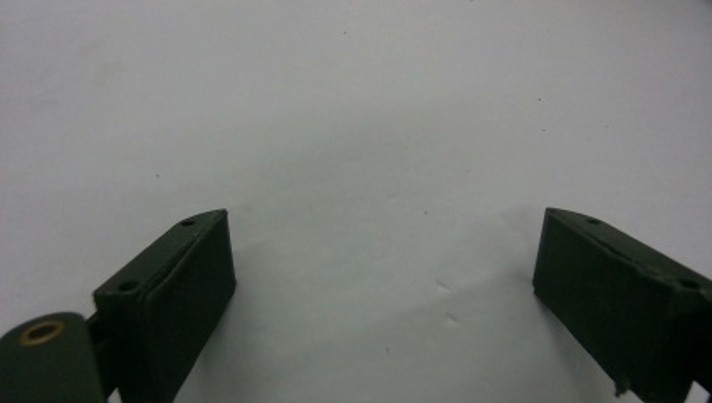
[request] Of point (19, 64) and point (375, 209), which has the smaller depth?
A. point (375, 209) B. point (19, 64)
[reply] A. point (375, 209)
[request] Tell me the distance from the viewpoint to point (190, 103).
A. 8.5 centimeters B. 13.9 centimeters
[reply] B. 13.9 centimeters
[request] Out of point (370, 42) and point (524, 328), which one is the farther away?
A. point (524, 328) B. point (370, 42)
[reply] B. point (370, 42)
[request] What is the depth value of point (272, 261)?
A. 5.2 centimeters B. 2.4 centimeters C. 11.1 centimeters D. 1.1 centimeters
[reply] C. 11.1 centimeters
